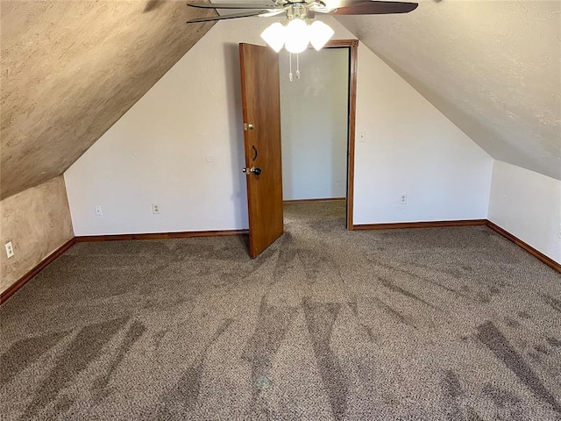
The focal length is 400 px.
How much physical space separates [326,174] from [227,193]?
176cm

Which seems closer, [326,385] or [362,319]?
[326,385]

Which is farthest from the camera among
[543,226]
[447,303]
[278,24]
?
[543,226]

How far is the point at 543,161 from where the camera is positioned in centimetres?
311

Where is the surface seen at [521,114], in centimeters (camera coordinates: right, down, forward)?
(157, -63, 260)

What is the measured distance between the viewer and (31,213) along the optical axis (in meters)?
3.43

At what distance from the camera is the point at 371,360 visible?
88.4 inches

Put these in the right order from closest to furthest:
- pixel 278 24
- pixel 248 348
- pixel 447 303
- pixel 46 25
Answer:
pixel 46 25
pixel 278 24
pixel 248 348
pixel 447 303

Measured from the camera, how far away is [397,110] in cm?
402

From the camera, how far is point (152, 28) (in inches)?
99.3

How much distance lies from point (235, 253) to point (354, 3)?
2.53m

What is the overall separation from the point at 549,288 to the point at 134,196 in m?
3.77

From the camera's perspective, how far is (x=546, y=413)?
1847 mm

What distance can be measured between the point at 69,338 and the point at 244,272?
137 centimetres

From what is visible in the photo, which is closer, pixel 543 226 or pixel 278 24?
pixel 278 24

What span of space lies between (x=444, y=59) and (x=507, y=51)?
715mm

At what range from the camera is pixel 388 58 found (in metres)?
3.65

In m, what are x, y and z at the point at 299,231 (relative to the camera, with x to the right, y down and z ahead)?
(0.20, 0.22, 4.32)

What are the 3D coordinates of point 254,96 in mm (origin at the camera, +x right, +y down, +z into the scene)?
(-223, -988, 3438)

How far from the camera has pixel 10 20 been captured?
1394mm

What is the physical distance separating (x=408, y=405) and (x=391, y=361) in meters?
0.32

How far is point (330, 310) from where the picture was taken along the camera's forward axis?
108 inches

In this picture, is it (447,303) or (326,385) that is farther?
(447,303)
